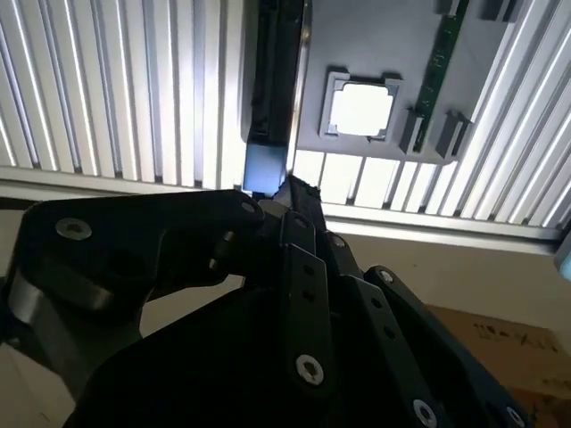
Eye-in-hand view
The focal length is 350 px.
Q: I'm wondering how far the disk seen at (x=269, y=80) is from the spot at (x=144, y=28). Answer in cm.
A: 18.7 cm
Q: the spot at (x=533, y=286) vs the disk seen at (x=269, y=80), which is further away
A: the spot at (x=533, y=286)
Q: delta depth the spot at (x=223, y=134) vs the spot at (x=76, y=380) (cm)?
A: 27.0 cm
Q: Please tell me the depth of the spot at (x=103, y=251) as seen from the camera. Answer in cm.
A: 6.9 cm
